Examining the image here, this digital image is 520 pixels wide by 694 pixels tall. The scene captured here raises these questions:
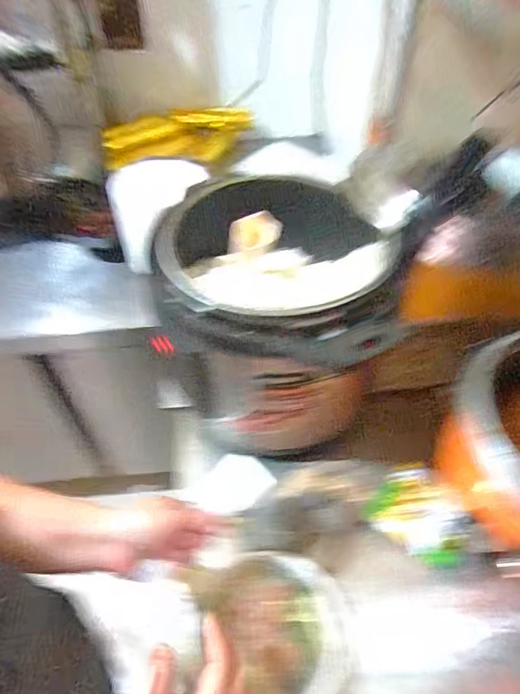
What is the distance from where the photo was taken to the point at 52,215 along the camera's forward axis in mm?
993

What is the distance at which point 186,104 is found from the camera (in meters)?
1.237

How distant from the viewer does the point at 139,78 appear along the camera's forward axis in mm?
1162

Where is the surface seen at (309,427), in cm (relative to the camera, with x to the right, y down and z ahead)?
(6.7, 11.0, 62.1)

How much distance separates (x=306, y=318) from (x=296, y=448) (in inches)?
9.77

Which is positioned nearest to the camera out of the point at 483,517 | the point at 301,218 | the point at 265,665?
the point at 265,665

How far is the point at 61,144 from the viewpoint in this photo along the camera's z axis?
1003mm

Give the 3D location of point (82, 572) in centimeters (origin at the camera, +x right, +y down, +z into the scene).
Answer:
(-17.5, 22.2, 44.7)

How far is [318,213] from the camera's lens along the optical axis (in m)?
0.617

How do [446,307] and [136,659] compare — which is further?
[446,307]

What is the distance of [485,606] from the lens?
0.571 metres

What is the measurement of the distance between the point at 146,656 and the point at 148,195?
74.5 cm

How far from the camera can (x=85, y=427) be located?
3.568 ft

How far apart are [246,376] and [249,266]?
16.8 centimetres

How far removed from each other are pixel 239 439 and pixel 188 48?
98.9 cm

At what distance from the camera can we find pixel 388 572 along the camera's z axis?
609 mm

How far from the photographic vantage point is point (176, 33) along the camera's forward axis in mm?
1062

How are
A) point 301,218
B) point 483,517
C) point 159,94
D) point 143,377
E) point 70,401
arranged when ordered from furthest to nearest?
point 159,94 > point 70,401 > point 143,377 > point 301,218 > point 483,517

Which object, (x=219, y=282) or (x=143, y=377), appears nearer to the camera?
(x=219, y=282)

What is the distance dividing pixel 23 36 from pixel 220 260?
71.5 centimetres

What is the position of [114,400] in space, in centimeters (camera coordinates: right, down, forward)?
(-33.1, 12.1, 102.6)

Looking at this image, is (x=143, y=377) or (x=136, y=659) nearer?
(x=136, y=659)

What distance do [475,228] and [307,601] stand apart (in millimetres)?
487
